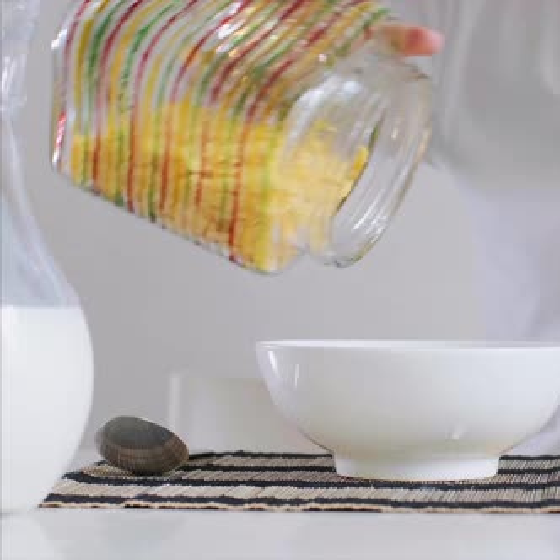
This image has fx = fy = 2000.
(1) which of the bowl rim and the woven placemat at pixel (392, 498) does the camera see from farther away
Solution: The bowl rim
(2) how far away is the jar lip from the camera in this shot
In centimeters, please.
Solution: 84.6 cm
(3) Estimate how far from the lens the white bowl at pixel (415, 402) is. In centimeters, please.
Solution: 90.2 cm
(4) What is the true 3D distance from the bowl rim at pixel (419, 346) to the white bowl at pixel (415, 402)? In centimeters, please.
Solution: 11.4 cm
